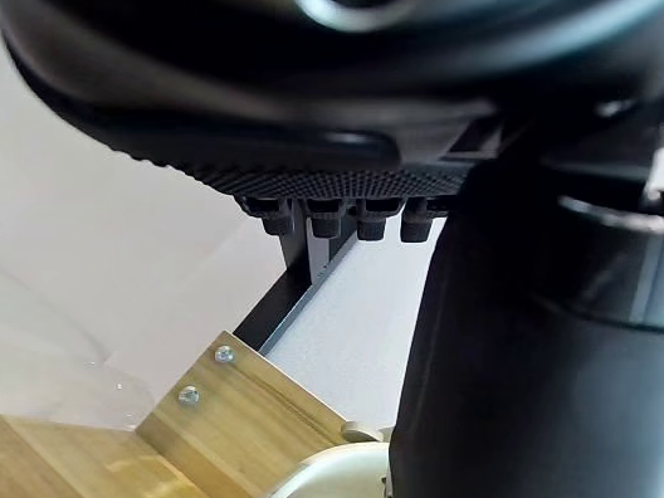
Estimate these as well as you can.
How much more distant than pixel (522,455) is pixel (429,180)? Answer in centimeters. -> 2.3
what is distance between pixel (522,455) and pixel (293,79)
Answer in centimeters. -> 5.4
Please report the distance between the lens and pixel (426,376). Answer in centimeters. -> 6.1
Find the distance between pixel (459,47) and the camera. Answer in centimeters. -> 4.3
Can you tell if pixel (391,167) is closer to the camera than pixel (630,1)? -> No
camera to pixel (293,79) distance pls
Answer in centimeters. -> 4.8
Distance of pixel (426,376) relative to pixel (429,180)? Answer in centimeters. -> 3.4
